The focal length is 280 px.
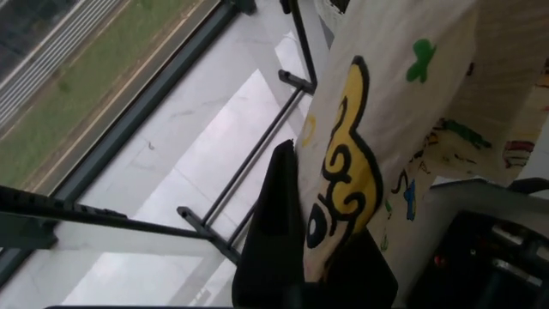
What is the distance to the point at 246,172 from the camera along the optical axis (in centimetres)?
112.1

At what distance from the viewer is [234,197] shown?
1.099m

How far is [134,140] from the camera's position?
1282 millimetres
